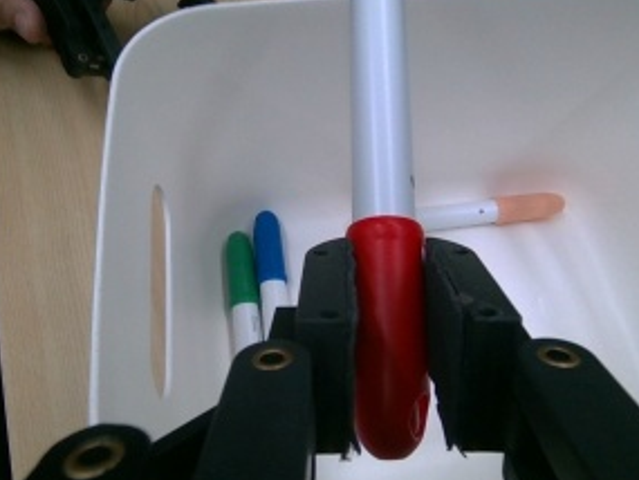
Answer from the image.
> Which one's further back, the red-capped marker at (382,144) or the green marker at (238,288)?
The green marker
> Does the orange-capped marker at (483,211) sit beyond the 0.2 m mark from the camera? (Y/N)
Y
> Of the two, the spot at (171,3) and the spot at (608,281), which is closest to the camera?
The spot at (608,281)
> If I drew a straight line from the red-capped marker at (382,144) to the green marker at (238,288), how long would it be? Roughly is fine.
0.17 m
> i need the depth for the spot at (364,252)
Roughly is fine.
0.10 m
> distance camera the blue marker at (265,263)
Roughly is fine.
0.27 m
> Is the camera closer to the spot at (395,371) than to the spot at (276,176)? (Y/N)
Y
